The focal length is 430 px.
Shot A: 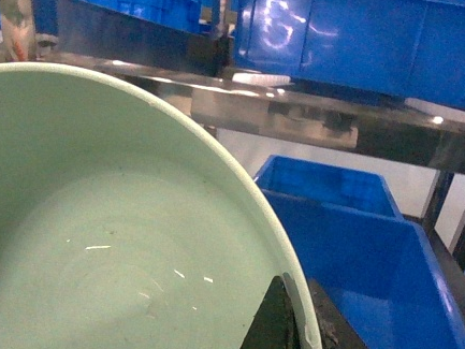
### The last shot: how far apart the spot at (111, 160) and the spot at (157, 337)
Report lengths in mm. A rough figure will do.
50 millimeters.

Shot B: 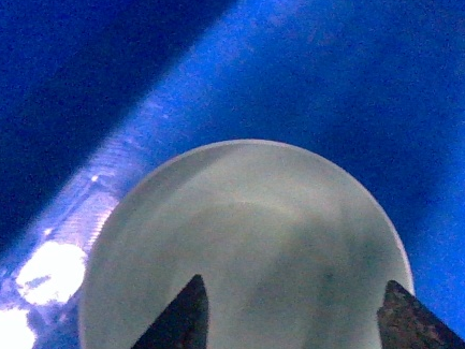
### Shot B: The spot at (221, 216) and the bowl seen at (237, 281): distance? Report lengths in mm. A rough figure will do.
31 millimeters.

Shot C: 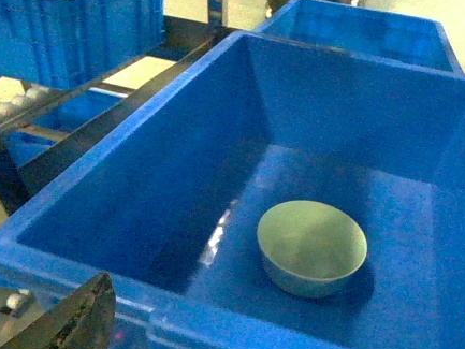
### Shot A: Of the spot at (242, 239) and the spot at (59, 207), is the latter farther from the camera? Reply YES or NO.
YES.

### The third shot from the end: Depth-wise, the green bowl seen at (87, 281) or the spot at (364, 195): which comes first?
The green bowl seen at (87, 281).

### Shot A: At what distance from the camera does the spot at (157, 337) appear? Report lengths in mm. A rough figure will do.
117 millimeters.

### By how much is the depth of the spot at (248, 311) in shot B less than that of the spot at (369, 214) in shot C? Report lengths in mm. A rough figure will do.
403 millimeters.

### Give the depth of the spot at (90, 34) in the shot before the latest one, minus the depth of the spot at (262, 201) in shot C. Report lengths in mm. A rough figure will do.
-333 millimeters.

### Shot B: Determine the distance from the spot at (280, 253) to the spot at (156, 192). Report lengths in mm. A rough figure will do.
65 millimeters.

